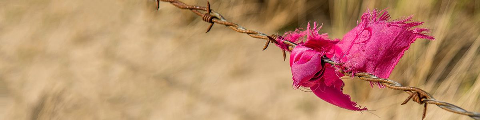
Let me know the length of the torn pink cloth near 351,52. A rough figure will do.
around 14 centimeters
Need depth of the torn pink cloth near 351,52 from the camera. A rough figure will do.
around 63 centimeters
